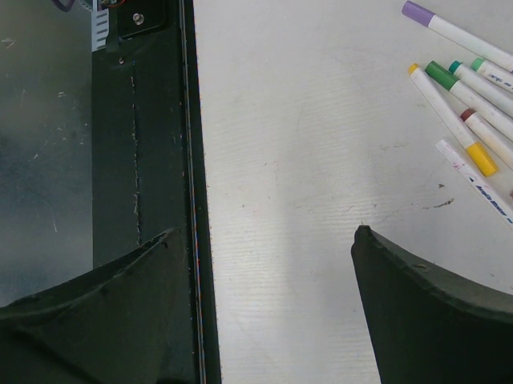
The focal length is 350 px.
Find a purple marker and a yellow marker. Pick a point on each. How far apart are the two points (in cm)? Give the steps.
Purple marker: at (511, 63), depth ≈ 29.7 cm
Yellow marker: at (476, 151), depth ≈ 29.8 cm
Gap across the image ≈ 8.2 cm
Depth gap = 29.8 − 29.7 = 0.1 cm
Straight-line distance = √(gap across the image² + depth gap²) = √(8.2² + 0.1²) = 8.2 cm
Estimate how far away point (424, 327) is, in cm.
8.2
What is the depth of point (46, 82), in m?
0.474
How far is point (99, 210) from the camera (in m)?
0.421
